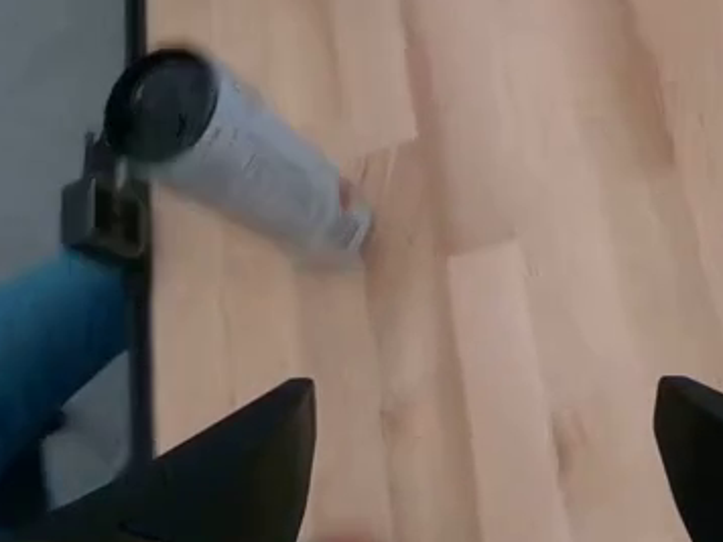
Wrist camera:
The surface at (451,193) is at a depth of 39 centimetres.
The depth of the surface at (514,524) is 32 centimetres.
From the camera, the surface at (409,362) is more distant than the surface at (212,508) by 30 centimetres.
In this image, the depth of the surface at (683,181) is roughly 34 centimetres.
